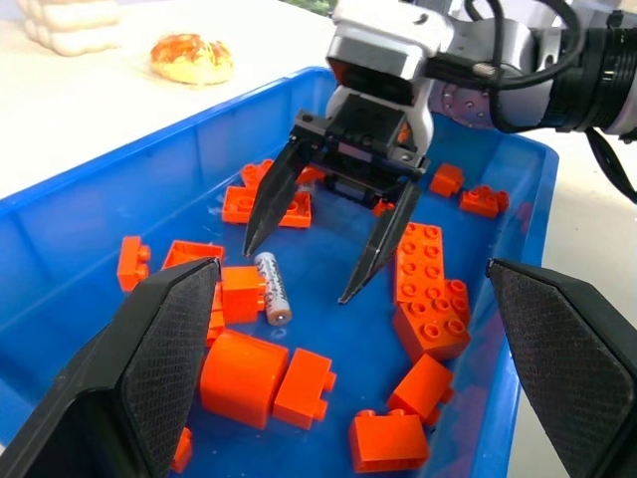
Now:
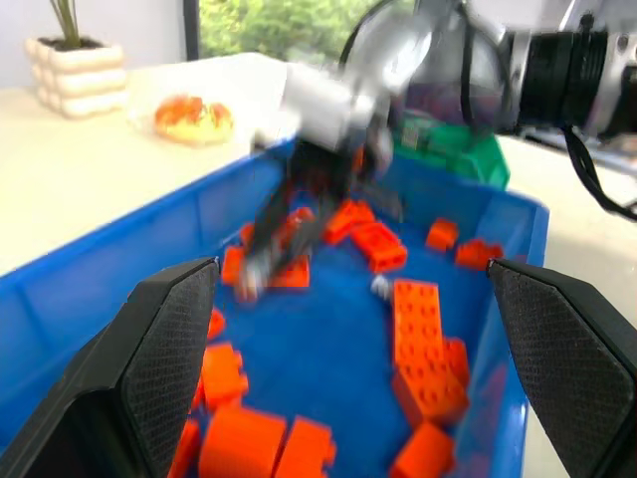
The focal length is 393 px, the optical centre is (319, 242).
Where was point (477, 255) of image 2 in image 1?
[482, 201]
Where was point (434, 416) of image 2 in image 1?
[434, 349]
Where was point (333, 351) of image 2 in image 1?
[335, 288]
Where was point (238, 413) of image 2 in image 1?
[239, 342]
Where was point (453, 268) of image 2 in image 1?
[457, 212]
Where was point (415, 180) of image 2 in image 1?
hidden
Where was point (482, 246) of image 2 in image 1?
[487, 193]
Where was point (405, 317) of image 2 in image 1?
[407, 257]
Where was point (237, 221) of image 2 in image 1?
[238, 161]
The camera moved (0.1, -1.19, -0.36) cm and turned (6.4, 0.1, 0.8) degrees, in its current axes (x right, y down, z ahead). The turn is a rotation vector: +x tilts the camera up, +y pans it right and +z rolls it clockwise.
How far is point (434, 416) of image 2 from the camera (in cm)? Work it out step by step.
In image 1: (434, 349)
Lens distortion: small
Corrected for the turn = (434, 349) rotated by (-6.4, -0.1, -0.8) degrees = (439, 396)
Parallax in y = 396 − 416 = -20 px
Pixels from centre = 396 − 242 = 154 px
Depth = (focal length × move down − pixels from centre × move ahead) / parallax = (393 × (-1.19) − 154 × (-0.36)) / (-20) = (-467.67 − (-55.44)) / (-20) = -412.23 / (-20) = 20.6 cm
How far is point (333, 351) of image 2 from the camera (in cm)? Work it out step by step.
In image 1: (335, 288)
Lens distortion: small
Corrected for the turn = (335, 288) rotated by (-6.4, -0.1, -0.8) degrees = (336, 333)
Parallax in y = 333 − 351 = -18 px
Pixels from centre = 333 − 242 = 91 px
Depth = (focal length × move down − pixels from centre × move ahead) / parallax = (393 × (-1.19) − 91 × (-0.36)) / (-18) = (-467.67 − (-32.76)) / (-18) = -434.91 / (-18) = 24.2 cm
